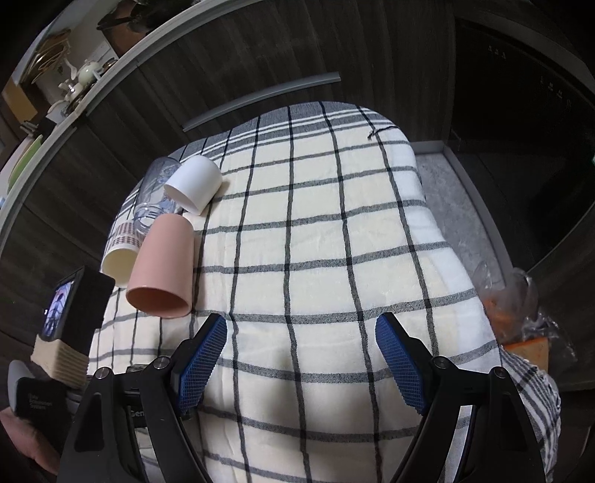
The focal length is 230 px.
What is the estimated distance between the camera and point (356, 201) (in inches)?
9.28

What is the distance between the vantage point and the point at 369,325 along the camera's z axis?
17.5cm

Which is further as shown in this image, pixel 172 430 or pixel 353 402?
pixel 353 402

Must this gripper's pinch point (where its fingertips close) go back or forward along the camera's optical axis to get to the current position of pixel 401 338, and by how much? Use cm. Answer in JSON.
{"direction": "back", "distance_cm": 4.3}

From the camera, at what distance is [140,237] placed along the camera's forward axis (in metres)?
0.27

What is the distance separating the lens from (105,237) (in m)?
0.67

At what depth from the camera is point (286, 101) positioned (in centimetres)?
64.0

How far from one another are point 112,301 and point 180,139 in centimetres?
70.7

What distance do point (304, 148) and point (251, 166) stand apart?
0.269 ft

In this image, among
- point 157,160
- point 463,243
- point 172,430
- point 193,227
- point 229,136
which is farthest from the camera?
point 463,243

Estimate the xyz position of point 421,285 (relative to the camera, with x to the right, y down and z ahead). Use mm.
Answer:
(103, 26, 176)

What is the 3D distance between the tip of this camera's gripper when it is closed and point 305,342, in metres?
0.07

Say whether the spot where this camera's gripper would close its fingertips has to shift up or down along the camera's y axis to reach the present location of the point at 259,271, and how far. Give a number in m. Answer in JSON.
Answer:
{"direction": "up", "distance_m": 0.020}

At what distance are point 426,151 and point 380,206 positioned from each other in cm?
83.1

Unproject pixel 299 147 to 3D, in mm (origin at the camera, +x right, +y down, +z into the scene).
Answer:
(-3, -155, 306)

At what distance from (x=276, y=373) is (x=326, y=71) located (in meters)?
0.77

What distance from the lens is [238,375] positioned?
0.599 feet

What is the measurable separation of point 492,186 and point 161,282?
2.676 feet

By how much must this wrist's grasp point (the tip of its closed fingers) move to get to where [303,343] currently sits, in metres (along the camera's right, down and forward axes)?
(0.001, 0.038, 0.054)

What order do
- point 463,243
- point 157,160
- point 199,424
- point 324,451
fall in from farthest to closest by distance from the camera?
point 463,243 → point 157,160 → point 199,424 → point 324,451

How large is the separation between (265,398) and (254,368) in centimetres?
3.0

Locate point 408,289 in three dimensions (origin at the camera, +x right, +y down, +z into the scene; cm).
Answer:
(9.1, 3.0, 17.8)

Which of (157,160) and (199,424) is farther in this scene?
(157,160)

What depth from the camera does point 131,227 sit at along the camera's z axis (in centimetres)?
27.8

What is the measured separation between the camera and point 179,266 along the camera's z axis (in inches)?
8.14

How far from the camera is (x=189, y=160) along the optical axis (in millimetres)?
267

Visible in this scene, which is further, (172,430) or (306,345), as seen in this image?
(306,345)
